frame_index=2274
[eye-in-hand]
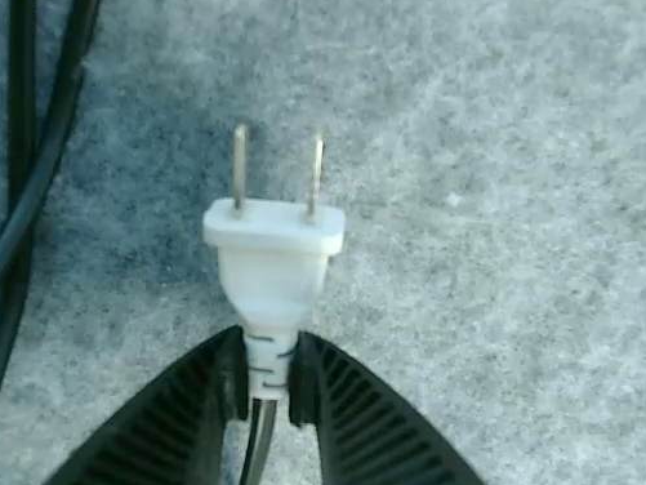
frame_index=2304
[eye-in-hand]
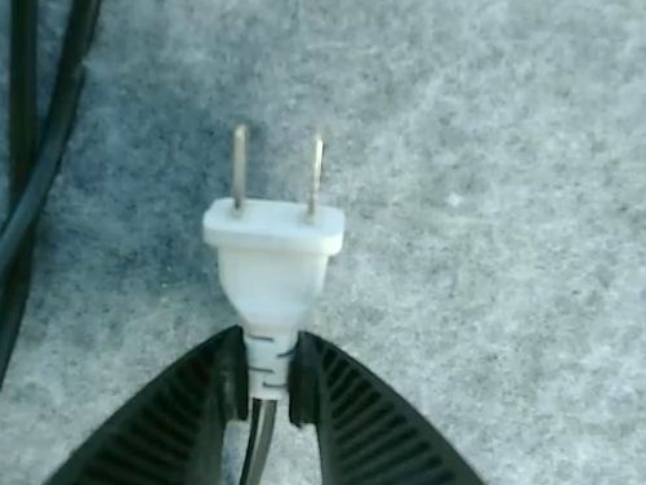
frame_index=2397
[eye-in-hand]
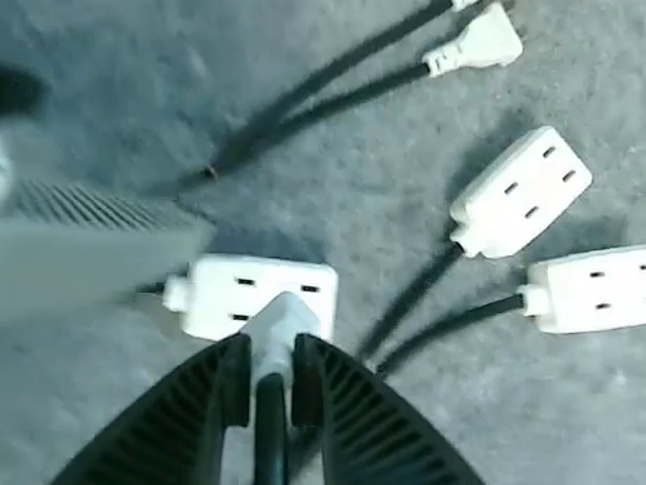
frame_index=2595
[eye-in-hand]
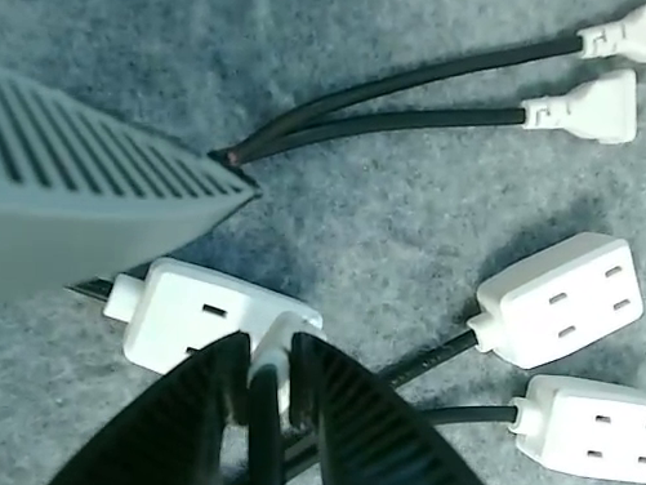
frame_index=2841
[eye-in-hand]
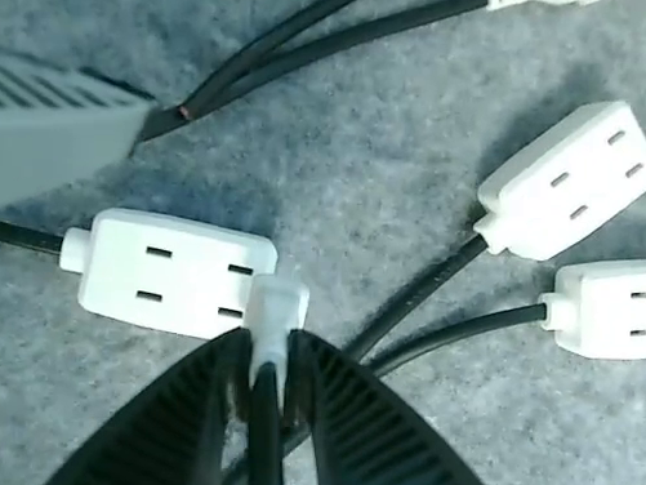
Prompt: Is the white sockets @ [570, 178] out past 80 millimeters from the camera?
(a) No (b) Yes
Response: (b) Yes

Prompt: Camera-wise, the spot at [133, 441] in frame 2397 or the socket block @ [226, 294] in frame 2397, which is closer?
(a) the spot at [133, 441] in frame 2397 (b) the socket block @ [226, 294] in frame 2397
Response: (a) the spot at [133, 441] in frame 2397

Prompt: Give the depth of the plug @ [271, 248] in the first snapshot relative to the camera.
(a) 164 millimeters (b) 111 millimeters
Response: (b) 111 millimeters

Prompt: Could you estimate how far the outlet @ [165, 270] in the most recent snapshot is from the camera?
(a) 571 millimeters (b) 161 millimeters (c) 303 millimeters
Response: (b) 161 millimeters

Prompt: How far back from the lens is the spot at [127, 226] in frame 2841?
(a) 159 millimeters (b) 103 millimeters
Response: (a) 159 millimeters

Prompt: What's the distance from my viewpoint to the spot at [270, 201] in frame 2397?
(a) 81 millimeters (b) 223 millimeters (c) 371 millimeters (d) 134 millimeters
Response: (b) 223 millimeters

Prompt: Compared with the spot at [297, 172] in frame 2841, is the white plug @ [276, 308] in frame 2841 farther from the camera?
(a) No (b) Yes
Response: (a) No

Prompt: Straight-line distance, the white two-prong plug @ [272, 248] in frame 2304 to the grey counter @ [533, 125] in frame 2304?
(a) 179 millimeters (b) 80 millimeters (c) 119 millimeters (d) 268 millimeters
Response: (b) 80 millimeters

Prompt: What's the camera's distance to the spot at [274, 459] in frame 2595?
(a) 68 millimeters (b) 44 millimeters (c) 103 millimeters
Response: (c) 103 millimeters

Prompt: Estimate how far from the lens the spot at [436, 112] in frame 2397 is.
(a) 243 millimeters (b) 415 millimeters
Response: (a) 243 millimeters

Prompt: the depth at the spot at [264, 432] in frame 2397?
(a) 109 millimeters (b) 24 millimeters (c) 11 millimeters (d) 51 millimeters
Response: (a) 109 millimeters

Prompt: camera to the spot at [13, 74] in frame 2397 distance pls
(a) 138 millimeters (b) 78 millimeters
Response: (a) 138 millimeters

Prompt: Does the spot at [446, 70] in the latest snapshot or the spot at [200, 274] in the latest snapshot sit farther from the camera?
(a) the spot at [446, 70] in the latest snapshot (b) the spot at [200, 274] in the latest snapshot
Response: (a) the spot at [446, 70] in the latest snapshot

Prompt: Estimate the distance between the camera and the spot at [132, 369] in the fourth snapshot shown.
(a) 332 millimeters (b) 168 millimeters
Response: (b) 168 millimeters

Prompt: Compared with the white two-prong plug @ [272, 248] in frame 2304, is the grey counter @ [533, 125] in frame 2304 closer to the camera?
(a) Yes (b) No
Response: (b) No

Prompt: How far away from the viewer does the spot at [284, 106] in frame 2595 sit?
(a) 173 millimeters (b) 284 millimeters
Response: (a) 173 millimeters

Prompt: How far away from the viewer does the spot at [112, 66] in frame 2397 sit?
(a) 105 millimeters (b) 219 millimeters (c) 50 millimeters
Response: (b) 219 millimeters

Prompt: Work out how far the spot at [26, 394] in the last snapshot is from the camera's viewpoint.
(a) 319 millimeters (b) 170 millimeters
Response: (b) 170 millimeters

